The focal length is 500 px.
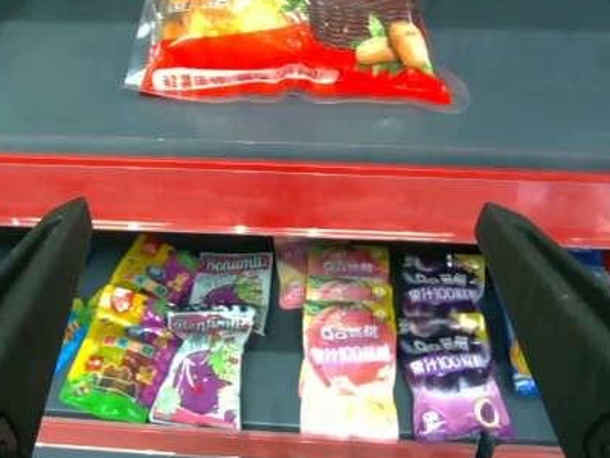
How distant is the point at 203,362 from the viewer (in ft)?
1.936

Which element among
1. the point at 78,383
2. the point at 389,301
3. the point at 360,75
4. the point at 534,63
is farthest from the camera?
the point at 389,301

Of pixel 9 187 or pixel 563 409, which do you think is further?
pixel 9 187

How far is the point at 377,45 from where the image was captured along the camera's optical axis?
284mm

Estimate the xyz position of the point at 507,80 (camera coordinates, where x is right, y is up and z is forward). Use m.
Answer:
(0.122, 0.090, 0.323)

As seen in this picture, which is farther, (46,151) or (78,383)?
(78,383)

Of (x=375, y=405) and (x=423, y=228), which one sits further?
(x=375, y=405)

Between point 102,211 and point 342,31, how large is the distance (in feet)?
0.534

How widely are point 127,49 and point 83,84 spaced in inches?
1.82

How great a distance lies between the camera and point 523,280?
11.2 cm

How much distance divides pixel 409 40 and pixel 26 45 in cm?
24.9

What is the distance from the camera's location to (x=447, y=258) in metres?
0.735

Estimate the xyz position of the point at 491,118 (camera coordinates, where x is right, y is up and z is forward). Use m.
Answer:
(0.103, 0.061, 0.295)

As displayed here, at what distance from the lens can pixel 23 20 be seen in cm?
34.7

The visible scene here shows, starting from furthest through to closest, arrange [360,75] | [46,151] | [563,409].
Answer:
1. [360,75]
2. [46,151]
3. [563,409]

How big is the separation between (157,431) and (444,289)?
41.3 centimetres

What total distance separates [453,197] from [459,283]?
1.527 feet

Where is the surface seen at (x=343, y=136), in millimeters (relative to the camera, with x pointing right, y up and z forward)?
(20, 49, 272)

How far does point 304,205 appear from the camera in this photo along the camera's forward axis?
26.9 centimetres

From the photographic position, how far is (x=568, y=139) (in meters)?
0.286

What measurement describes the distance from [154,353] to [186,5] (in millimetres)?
448

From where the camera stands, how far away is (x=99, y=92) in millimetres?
289

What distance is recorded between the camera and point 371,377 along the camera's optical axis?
1.990 ft
